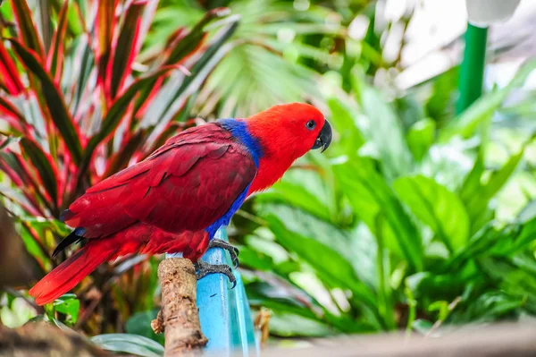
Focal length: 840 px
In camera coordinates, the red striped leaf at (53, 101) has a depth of 1.181 meters.
